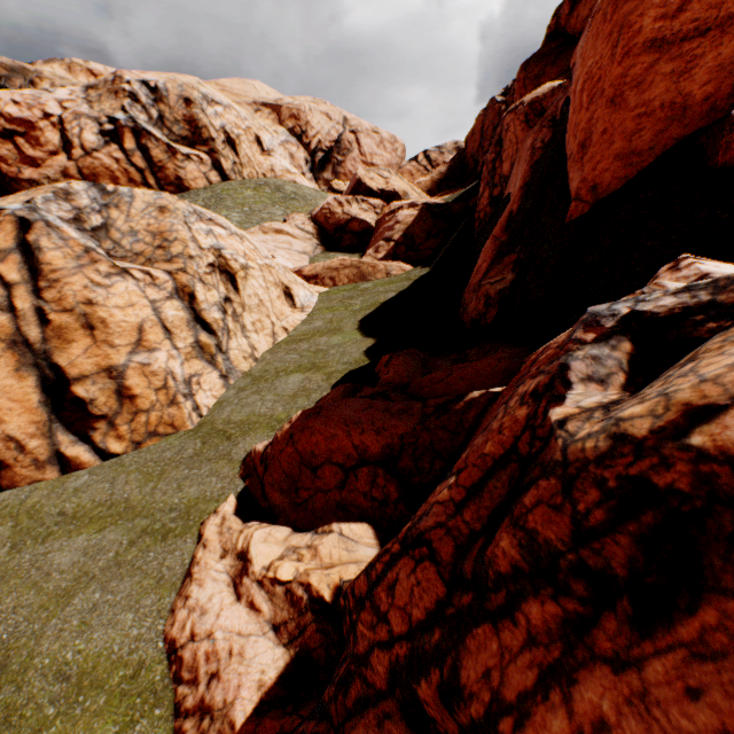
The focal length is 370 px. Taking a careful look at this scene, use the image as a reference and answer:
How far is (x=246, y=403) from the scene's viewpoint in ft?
38.3

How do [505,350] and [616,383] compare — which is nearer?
[616,383]

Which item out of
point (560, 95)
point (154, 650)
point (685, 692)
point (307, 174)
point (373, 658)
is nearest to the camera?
point (685, 692)

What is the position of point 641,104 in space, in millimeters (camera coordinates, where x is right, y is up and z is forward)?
(5178, 4940, 6918)

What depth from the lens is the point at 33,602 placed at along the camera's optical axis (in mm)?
6758

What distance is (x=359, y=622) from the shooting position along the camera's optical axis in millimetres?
3539

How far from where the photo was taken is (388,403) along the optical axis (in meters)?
8.22

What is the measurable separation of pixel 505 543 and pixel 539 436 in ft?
2.67

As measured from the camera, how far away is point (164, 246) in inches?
506

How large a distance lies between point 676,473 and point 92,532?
33.7 feet

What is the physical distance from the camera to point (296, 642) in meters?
5.10

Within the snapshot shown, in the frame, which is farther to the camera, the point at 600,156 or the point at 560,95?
the point at 560,95

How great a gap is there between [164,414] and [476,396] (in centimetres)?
925

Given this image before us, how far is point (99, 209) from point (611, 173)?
15402 millimetres

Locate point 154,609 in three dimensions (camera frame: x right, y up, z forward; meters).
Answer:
(-3.63, -4.13, 6.25)

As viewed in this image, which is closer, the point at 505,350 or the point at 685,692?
the point at 685,692

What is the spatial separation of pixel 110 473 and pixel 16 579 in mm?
2877

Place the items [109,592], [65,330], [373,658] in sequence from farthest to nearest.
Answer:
[65,330] → [109,592] → [373,658]

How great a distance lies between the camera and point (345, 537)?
6523 millimetres

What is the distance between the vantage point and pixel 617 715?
1690 mm

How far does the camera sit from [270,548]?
21.4ft

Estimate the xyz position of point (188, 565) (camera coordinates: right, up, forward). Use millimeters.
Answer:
(-3352, -3740, 6898)

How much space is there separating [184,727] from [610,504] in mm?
6095
